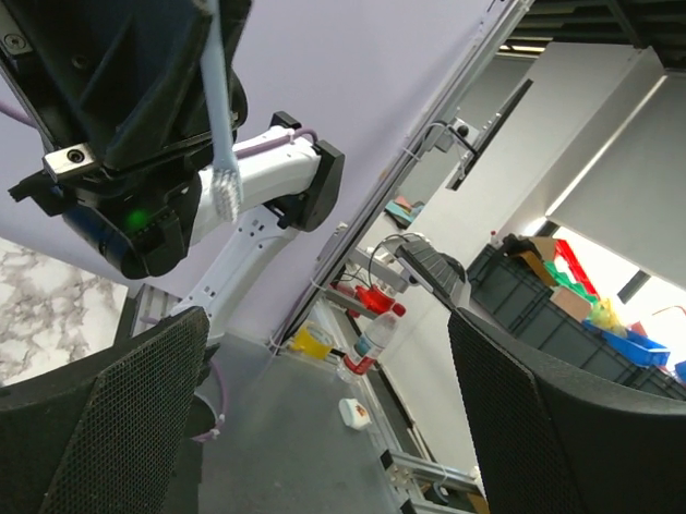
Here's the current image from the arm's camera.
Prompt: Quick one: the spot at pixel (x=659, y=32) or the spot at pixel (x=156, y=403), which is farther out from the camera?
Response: spot at pixel (x=659, y=32)

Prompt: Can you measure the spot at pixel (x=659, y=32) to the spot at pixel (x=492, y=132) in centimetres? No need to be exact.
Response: 255

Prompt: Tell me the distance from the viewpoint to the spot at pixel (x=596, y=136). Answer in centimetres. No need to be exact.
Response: 270

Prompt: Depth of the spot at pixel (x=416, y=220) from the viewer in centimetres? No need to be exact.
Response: 357

